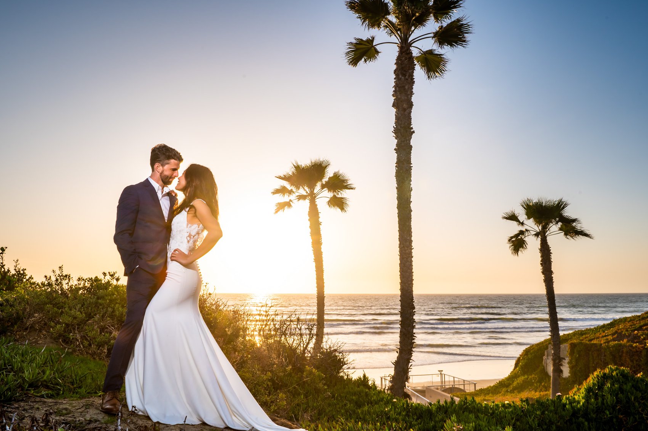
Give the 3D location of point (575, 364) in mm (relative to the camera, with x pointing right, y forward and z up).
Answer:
(12347, 19170, -7338)

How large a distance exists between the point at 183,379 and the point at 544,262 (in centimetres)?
1902

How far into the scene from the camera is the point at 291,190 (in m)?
21.0

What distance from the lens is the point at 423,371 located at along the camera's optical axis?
30.8 meters

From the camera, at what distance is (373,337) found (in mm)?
44590

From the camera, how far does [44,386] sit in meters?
4.52

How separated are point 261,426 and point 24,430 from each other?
6.96ft

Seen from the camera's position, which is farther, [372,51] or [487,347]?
[487,347]

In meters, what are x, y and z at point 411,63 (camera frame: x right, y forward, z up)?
(2.67, 11.90, 4.61)

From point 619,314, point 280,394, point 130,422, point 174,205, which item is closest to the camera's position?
point 130,422

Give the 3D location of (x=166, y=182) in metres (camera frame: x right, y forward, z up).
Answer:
(-1.89, 4.62, 0.39)

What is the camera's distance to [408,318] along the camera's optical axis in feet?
35.8

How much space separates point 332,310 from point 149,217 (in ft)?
242

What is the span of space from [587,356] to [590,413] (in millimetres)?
17089

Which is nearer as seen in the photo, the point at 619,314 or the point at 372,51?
the point at 372,51

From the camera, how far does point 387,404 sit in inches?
243

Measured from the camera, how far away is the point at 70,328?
23.7 ft

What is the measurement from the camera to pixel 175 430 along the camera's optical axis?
373cm

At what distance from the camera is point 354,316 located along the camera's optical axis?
215ft

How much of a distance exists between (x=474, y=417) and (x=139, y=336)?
4.21 m

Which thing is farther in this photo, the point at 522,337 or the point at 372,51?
the point at 522,337

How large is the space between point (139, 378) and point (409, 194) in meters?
8.78

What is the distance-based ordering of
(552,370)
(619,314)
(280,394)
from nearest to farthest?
1. (280,394)
2. (552,370)
3. (619,314)
